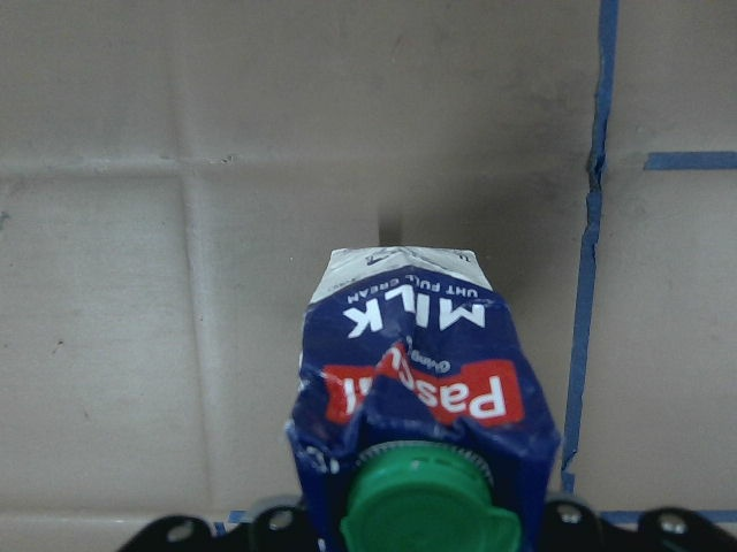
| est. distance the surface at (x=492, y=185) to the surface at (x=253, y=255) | 0.146 m. |
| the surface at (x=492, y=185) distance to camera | 0.306 m. |
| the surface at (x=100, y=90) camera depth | 0.298 m. |
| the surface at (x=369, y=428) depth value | 0.113 m. |
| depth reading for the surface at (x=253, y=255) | 0.320 m. |
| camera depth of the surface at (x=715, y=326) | 0.323 m. |
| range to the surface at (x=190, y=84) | 0.296 m. |
